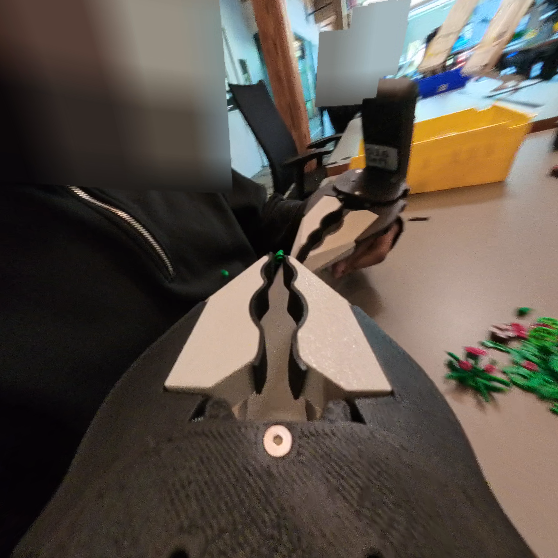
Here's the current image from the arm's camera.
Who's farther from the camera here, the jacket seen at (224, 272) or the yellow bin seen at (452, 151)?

the yellow bin

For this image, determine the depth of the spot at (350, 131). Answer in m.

roughly 1.293 meters

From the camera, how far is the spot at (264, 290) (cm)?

roughly 10.5 centimeters

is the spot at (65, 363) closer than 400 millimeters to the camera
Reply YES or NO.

YES

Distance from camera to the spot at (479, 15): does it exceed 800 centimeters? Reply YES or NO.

NO

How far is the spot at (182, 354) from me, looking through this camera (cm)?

roughly 7.3 centimeters

